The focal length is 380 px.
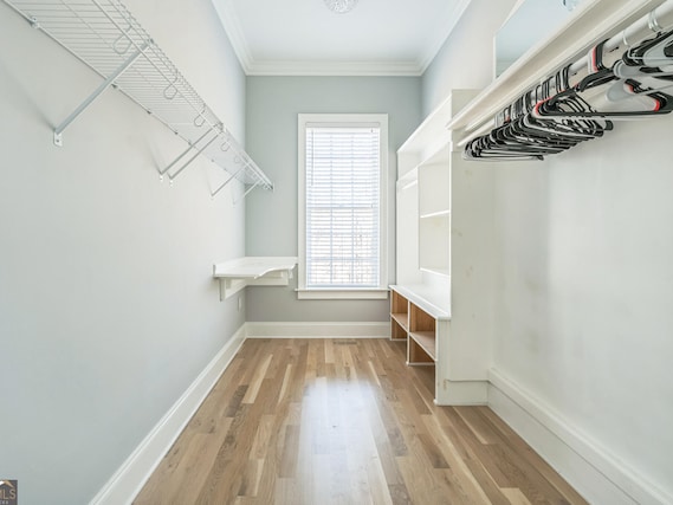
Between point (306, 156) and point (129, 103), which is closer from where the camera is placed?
point (129, 103)

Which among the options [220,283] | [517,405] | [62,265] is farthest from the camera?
[220,283]

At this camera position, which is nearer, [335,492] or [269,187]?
[335,492]

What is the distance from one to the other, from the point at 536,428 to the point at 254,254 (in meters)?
2.81

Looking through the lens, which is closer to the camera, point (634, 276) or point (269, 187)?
point (634, 276)

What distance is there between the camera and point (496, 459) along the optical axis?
1.76m

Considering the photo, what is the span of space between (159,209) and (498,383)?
2.05 meters

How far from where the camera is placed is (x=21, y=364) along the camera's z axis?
0.92 metres

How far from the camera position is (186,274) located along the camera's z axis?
2105mm

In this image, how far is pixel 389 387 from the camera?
8.55 feet

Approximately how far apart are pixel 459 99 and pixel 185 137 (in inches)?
64.9

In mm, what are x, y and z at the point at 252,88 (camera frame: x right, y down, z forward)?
(-865, -1682, 3819)

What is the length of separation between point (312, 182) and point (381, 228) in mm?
854

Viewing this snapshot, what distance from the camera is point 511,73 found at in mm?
1537

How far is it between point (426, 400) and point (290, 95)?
3.10 meters

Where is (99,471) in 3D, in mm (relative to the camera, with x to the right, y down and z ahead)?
(-807, 745, 1249)

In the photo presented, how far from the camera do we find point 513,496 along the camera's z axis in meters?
1.50

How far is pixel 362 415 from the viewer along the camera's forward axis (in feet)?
7.13

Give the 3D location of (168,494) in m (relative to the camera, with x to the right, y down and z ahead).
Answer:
(-0.66, 0.95, 1.45)

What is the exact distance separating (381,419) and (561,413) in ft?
2.91

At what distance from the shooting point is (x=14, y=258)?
90 cm

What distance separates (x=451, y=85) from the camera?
311cm

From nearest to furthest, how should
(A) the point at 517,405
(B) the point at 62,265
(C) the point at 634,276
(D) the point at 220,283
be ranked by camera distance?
(B) the point at 62,265 → (C) the point at 634,276 → (A) the point at 517,405 → (D) the point at 220,283
